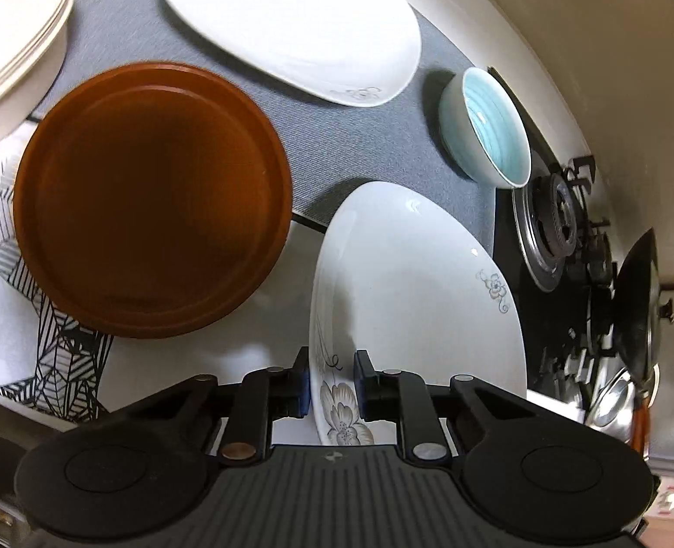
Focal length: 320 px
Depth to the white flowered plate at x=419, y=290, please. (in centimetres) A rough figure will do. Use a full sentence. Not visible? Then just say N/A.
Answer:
The distance between the lens and the white flowered plate at x=419, y=290 is 19 cm.
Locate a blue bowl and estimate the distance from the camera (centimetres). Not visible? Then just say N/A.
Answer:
x=491, y=124, 28 cm
